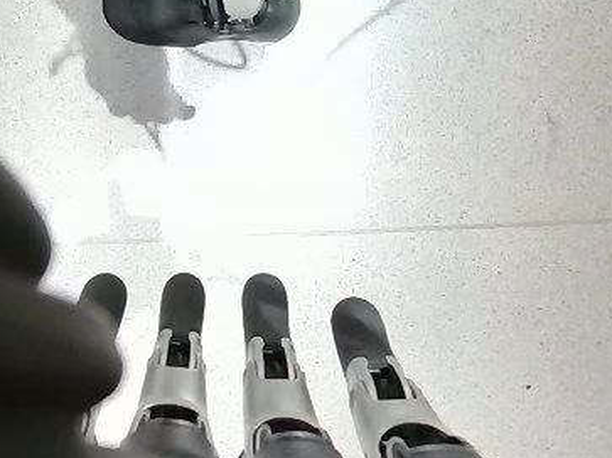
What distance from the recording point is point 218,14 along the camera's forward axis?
0.470 m

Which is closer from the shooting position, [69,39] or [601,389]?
[69,39]

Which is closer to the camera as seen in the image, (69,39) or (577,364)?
(69,39)

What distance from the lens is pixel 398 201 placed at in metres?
0.574

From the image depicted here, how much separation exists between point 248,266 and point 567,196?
326 millimetres

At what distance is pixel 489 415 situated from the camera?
0.632m

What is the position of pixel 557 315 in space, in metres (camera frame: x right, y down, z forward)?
(0.261, 0.097, 0.619)

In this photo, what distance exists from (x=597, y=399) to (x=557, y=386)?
0.160ft

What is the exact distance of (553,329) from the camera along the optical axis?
2.039ft

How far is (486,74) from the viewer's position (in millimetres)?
563

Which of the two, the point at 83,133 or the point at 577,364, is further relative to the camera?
the point at 577,364

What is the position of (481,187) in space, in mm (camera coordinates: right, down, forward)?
(171, -39, 583)

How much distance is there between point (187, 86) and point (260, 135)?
0.090 metres

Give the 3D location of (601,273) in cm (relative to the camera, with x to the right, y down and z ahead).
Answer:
(29.8, 5.1, 61.6)

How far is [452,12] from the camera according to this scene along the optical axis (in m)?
0.548

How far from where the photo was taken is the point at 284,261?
0.567m

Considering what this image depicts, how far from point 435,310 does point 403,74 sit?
9.86 inches

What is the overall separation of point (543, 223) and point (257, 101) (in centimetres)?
32.0

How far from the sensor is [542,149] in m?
0.584

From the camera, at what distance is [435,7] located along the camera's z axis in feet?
1.787

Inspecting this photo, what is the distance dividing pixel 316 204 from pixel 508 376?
29.3 centimetres
